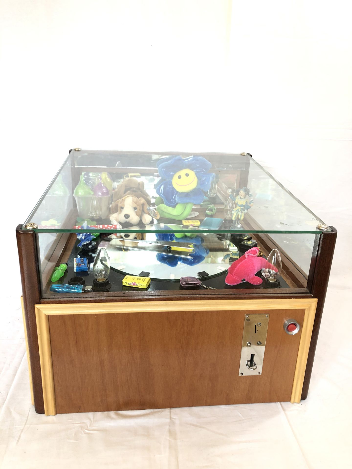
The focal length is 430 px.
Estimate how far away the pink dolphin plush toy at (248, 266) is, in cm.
125.4
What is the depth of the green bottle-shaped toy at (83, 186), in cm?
137.5
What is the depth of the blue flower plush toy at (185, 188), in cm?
138.8
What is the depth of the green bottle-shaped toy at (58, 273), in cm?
125.0
